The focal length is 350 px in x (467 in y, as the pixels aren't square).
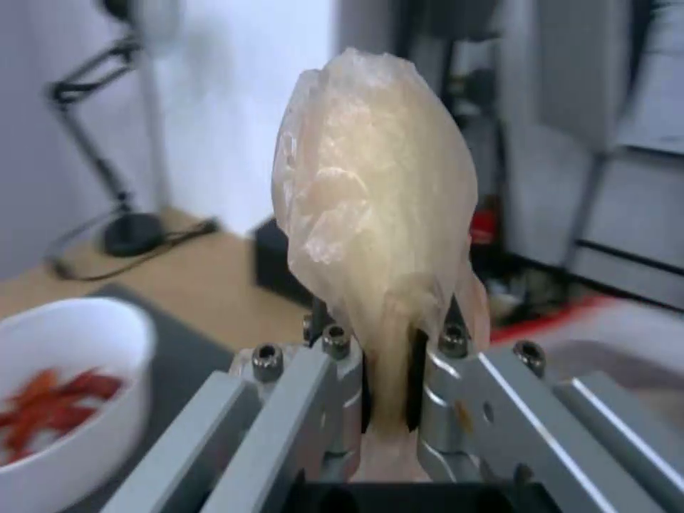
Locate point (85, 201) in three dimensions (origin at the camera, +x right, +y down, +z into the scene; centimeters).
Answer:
(-85.2, -13.3, 113.3)

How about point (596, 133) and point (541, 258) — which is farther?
point (541, 258)

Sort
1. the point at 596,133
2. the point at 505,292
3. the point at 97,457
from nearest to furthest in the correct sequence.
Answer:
1. the point at 97,457
2. the point at 596,133
3. the point at 505,292

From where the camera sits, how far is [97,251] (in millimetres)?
802

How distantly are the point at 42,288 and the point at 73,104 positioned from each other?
0.312 metres

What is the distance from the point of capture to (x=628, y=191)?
233.5 centimetres

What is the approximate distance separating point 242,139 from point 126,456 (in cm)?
54.5

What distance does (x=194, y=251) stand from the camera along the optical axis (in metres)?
0.851

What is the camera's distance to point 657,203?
7.508 feet

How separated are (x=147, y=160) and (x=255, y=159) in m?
0.354

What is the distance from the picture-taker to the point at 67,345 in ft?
1.684

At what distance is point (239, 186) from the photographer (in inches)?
34.27

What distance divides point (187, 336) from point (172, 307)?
3.35 inches

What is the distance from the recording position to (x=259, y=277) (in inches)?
29.46

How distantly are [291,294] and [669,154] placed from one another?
2451 millimetres

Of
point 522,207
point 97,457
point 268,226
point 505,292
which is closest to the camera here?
point 97,457

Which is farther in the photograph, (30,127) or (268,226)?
(30,127)

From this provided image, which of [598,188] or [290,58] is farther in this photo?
[598,188]

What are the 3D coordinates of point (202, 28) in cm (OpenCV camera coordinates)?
(-31.8, -38.3, 77.7)

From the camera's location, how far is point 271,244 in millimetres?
708

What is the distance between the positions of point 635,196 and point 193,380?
9.382ft

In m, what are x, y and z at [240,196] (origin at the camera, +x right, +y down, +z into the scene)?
(-0.262, -0.113, 0.879)

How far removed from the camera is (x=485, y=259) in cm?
241.7
